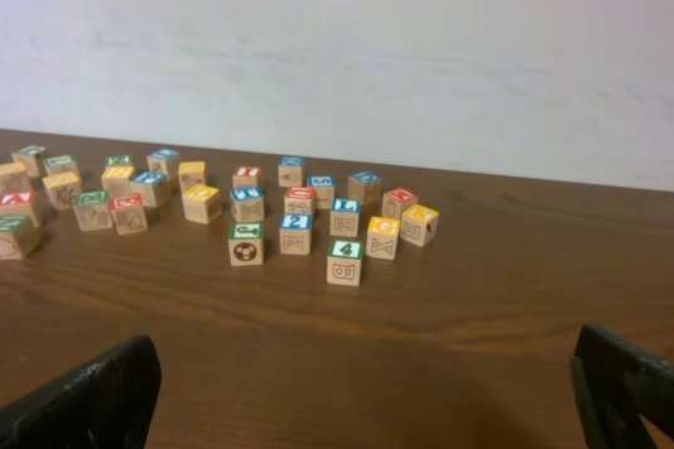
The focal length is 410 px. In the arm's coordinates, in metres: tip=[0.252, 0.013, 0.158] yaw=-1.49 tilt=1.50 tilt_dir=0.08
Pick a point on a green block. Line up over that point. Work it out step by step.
Green block: at (6, 223)
Spot straight below the gripper: below the picture
Offset right in the picture ≈ -0.317 m
Offset up in the picture ≈ 0.254 m
Picture right, in the arm's axes = (cos(yaw), sin(yaw)) = (cos(-1.49), sin(-1.49)) = (0.081, -0.997)
Picture up, in the arm's axes = (-sin(yaw), cos(yaw)) = (0.997, 0.081)
Move = offset right · picture right + offset up · picture up = -0.317 · (0.081, -0.997) + 0.254 · (0.997, 0.081) = (0.228, 0.337) m
Goal = tip + move = (0.252, 0.013) + (0.228, 0.337) = (0.480, 0.350) m
Length of the move = √(0.228² + 0.337²) = 0.407 m
Lined up to begin with (within 0.02 m)? 0.407 ≥ 0.02, so no
